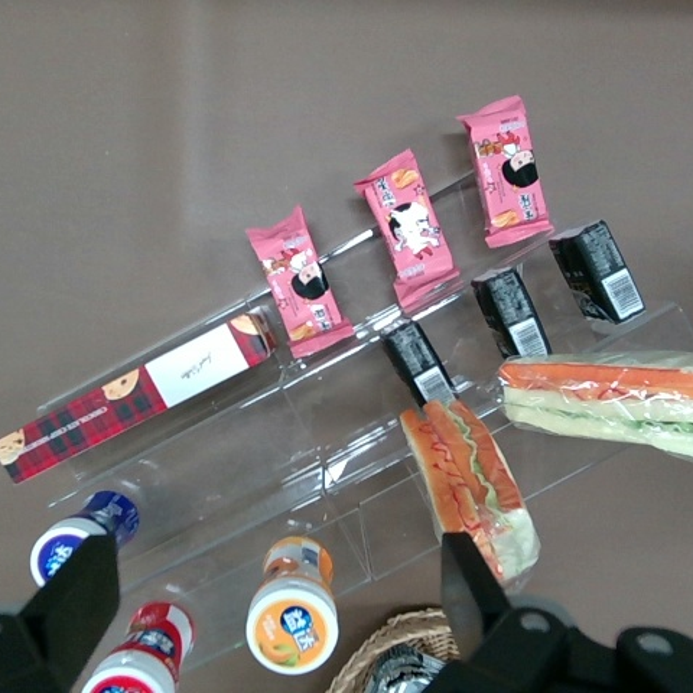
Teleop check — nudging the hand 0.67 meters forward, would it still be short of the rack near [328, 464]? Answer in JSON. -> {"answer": false}
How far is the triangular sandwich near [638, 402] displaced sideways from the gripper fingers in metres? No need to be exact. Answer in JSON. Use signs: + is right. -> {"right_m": 0.20}
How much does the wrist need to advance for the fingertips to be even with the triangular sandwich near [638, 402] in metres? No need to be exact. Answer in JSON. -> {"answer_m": 0.18}
